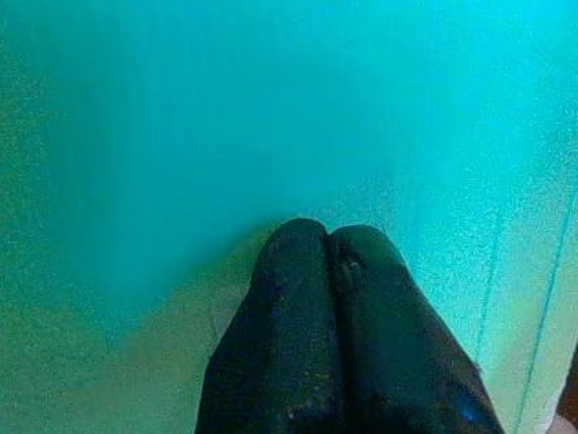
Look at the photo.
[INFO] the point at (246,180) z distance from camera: 9.1 cm.
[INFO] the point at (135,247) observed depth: 8.3 cm.
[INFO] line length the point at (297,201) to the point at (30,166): 4.6 cm.
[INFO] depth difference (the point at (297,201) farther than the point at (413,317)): 3.0 cm.
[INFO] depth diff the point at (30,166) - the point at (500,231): -10.2 cm.
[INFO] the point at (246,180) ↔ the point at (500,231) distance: 10.7 cm.
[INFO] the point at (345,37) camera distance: 9.0 cm.
